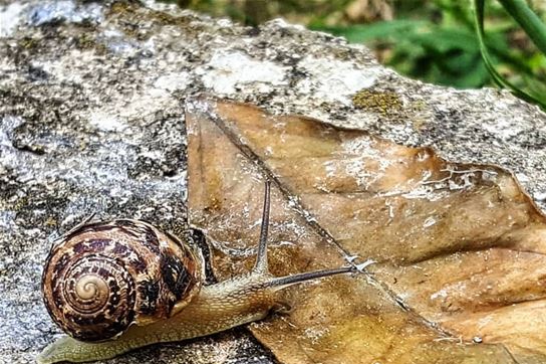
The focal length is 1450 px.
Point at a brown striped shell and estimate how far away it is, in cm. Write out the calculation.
Position in the image: (116, 278)
Edge pixels: (42, 292), (201, 261)
Apparent size = √((201 - 42)² + (292 - 261)²) = 162 px
Actual size ≈ 3.0 cm
Distance = focal length · actual size / apparent size = 1450 · 3.0 / 162 = 26.9 cm
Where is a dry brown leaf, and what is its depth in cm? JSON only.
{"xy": [422, 245], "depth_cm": 27.7}
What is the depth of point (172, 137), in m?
0.32
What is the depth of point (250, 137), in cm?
29.8
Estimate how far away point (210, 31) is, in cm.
34.7
